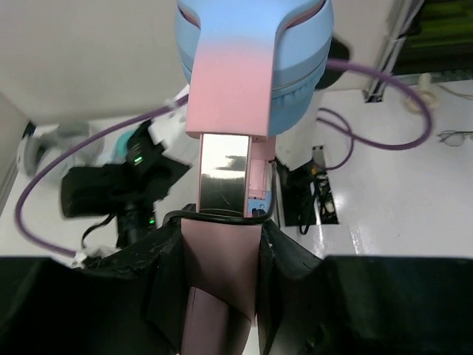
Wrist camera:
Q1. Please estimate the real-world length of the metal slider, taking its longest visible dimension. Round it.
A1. 0.03 m

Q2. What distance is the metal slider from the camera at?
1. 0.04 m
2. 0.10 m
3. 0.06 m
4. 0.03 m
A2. 2.

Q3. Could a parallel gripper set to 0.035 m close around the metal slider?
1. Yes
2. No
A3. 1.

